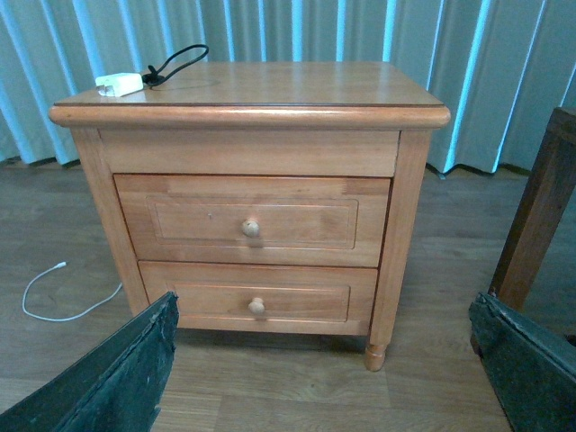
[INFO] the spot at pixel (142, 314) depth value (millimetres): 84
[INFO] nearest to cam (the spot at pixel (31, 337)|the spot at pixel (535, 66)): spot at pixel (31, 337)
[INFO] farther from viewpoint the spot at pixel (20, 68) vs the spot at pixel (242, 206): spot at pixel (20, 68)
